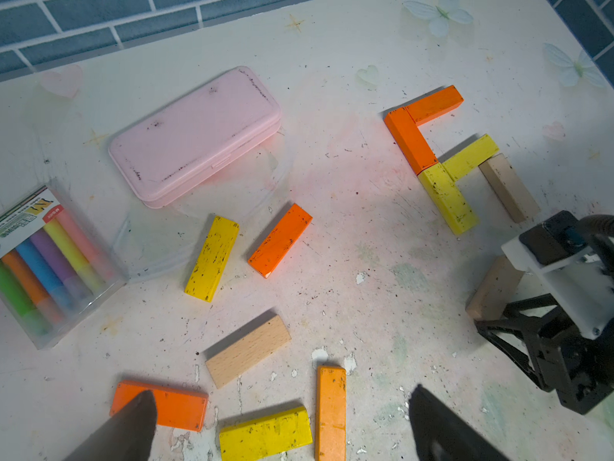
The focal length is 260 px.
<question>What depth does the camera see pixel <137, 19> at? Use centimetres. Leave out the unit.</question>
<answer>33.6</answer>
<question>In the actual world, pixel <401, 171> is how far from the tan bar at <508, 187>? Use centimetres. Leave out the unit.</question>
<answer>14.1</answer>
<question>Order the tan bar at <508, 187> and pixel <47, 341> by distance to the camera: which is closest?</question>
<answer>pixel <47, 341></answer>
<question>Looking at this photo, what's the depth of pixel <249, 131>? Use centimetres. Leave out the unit.</question>
<answer>31.2</answer>
<question>How far does pixel <444, 44> lie from the point of view of this shot? Use centimetres. Leave out the unit.</question>
<answer>45.1</answer>
<question>What distance separates pixel <0, 93> from the camera? Use centimetres. Leave out the unit.</question>
<answer>29.7</answer>
